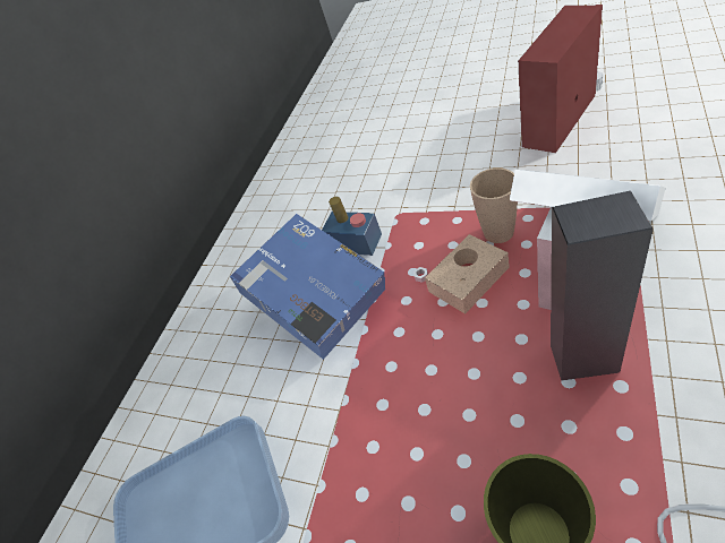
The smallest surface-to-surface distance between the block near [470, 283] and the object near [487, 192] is 1.7 cm.
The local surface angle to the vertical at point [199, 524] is 90 degrees.
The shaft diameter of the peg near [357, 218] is 2.0 cm.
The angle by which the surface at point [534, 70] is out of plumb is 0 degrees.
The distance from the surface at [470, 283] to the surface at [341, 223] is 19.9 cm.
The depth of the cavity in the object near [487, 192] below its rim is 7.8 cm.
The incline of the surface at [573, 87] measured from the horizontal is 90 degrees.
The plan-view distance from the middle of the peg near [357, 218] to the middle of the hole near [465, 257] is 15.3 cm.
